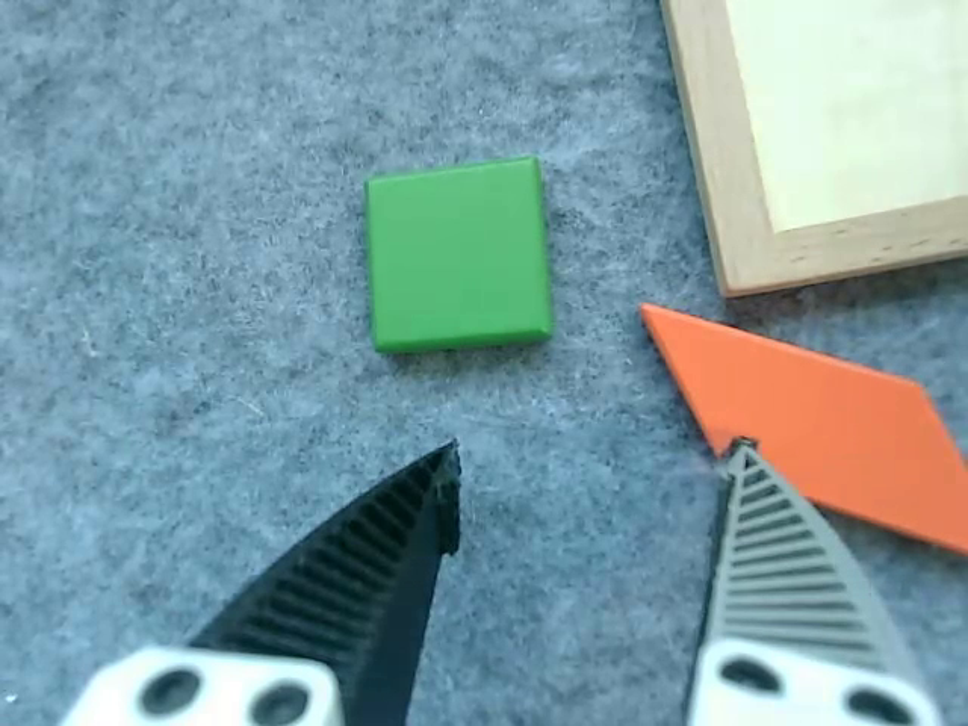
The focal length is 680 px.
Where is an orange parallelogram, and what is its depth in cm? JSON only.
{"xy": [817, 425], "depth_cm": 11.7}
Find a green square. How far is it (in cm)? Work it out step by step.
Pixel: (457, 254)
Opposite edges: (368, 262), (547, 247)
Span in pixels = √((547 - 368)² + (262 - 247)²) = 180 px
Real span ≈ 3.4 cm
Depth = focal length × real span / span in pixels = 680 × 3.4 / 180 = 12.8 cm
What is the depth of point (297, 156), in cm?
14.5
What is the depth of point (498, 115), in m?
0.140
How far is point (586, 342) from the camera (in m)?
0.133
